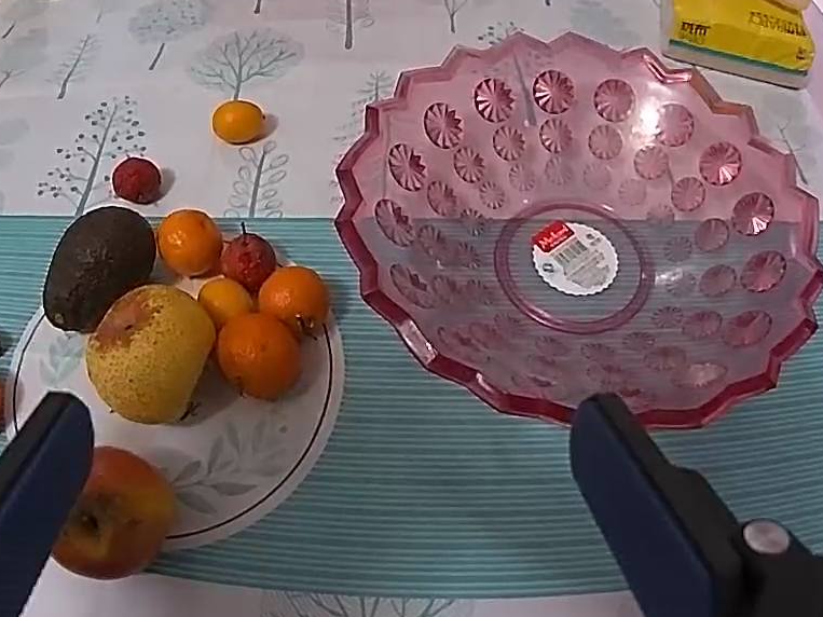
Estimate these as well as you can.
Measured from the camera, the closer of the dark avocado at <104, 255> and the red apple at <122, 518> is the red apple.
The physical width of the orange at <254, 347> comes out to 4.5 cm.
